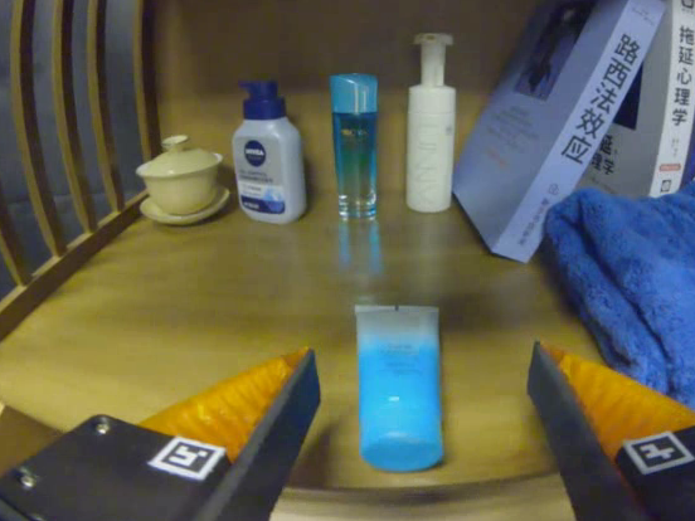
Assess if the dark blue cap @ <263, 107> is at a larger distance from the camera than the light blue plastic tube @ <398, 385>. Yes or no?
Yes
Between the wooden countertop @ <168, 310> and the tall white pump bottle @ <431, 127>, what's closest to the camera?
The wooden countertop
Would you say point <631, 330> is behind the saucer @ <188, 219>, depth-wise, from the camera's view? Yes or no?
No
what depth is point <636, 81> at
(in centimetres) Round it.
Approximately 23cm
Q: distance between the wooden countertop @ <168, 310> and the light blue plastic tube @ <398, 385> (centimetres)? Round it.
Approximately 17cm
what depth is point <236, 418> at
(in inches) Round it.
Approximately 4in
